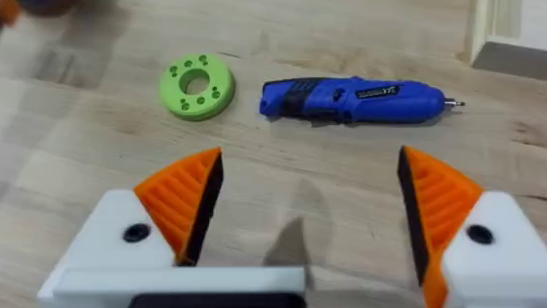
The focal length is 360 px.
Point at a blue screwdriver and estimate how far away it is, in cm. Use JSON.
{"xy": [352, 100], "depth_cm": 38.7}
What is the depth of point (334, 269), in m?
0.361
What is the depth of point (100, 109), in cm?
45.6
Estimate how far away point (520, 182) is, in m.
0.380
